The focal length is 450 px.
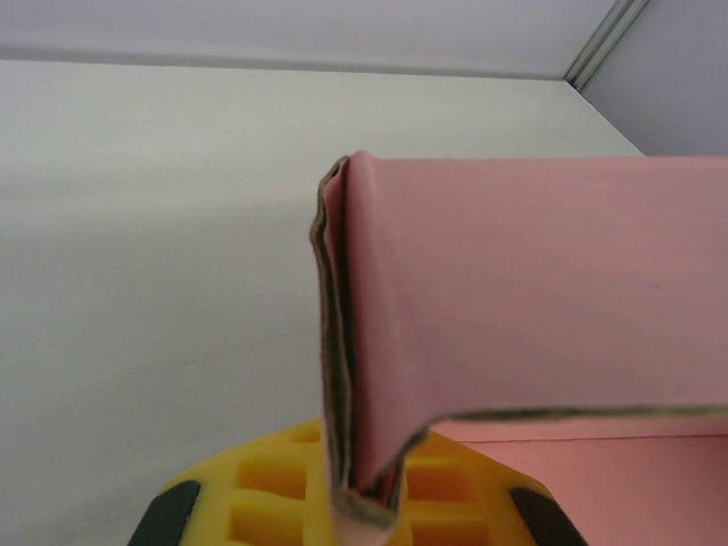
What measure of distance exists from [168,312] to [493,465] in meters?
0.22

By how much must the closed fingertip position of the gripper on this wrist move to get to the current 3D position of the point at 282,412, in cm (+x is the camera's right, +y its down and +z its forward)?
(-4.3, 3.9, 14.3)

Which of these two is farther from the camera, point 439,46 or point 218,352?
point 439,46

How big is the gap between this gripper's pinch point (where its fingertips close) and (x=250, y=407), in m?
0.16

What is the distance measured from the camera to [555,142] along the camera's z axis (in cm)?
52.8

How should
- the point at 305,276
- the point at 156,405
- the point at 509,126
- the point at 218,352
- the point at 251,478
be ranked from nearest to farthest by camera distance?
the point at 251,478, the point at 156,405, the point at 218,352, the point at 305,276, the point at 509,126

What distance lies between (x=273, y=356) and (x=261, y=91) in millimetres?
262

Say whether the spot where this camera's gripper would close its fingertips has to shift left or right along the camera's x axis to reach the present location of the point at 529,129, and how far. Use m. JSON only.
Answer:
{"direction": "right", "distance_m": 0.200}

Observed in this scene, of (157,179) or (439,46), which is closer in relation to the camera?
(157,179)

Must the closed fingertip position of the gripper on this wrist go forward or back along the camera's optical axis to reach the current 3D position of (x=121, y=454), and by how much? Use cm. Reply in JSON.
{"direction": "forward", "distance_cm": 10.8}

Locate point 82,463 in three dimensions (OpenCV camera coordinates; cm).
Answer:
(-12.2, 8.4, 19.4)

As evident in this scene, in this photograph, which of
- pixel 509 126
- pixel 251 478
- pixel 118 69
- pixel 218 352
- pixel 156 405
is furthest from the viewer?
pixel 509 126

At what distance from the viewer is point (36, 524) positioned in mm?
178

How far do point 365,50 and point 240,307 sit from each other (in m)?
0.36

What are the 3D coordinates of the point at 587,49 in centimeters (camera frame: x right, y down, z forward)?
(33.4, -32.9, 65.0)

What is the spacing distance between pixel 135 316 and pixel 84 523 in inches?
3.92

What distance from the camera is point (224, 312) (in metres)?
0.26

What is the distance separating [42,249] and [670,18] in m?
0.73

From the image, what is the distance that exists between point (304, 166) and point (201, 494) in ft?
1.05

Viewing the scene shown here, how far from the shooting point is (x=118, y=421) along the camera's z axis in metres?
0.21

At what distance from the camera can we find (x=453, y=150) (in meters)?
0.45

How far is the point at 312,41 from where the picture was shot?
18.06 inches

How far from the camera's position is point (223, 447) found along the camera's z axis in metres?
0.22

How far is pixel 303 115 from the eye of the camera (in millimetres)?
401

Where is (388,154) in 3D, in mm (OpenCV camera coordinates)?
(25, -108, 406)

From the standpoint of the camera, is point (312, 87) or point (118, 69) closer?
point (118, 69)

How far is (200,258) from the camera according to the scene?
27.7 centimetres
